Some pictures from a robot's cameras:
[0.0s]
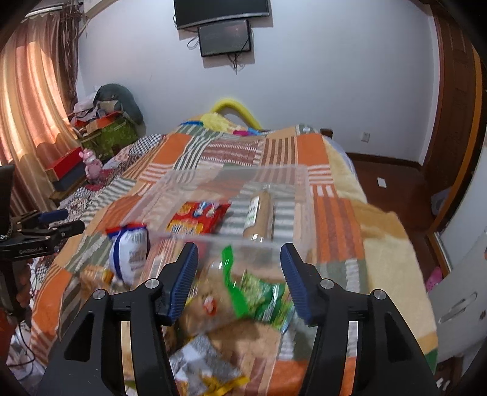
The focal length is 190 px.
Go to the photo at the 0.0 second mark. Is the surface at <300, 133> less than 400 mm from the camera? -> no
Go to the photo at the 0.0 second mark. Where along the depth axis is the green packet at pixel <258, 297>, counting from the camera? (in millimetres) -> 177
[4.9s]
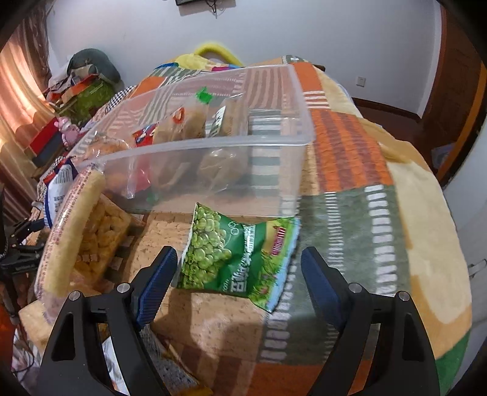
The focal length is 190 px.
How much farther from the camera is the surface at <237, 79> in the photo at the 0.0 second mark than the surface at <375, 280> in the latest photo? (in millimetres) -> 1183
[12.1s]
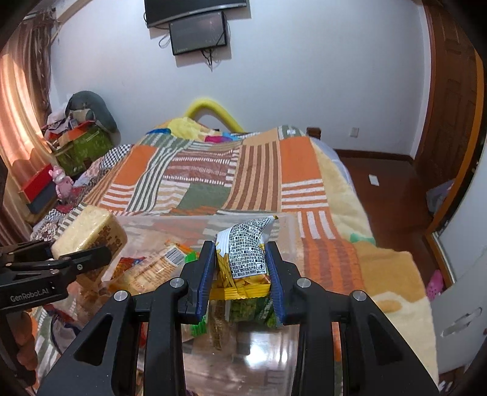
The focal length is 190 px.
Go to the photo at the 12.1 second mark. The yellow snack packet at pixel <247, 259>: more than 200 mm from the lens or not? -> no
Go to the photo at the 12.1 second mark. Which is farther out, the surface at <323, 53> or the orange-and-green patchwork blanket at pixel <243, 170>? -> surface at <323, 53>
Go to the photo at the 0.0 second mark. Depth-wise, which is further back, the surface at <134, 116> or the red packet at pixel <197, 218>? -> surface at <134, 116>
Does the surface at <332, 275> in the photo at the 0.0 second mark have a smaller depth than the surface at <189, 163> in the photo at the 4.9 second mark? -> no
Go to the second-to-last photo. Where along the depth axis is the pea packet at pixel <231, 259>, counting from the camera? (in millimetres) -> 103
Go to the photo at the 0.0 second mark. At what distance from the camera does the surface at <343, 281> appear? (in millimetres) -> 180
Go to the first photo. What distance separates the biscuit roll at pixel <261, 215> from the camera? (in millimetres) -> 254
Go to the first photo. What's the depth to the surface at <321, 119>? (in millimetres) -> 1377
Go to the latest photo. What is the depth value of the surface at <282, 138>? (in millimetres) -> 542
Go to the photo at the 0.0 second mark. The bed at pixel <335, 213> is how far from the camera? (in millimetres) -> 265
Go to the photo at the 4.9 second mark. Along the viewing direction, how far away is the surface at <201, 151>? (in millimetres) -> 91
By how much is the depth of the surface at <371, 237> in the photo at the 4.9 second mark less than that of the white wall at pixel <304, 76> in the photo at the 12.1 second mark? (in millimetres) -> 991
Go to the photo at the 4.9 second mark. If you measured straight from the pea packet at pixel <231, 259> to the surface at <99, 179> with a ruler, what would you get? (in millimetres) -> 104
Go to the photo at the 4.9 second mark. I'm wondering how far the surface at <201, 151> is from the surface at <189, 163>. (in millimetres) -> 14
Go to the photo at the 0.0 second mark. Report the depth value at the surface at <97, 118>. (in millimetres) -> 1239
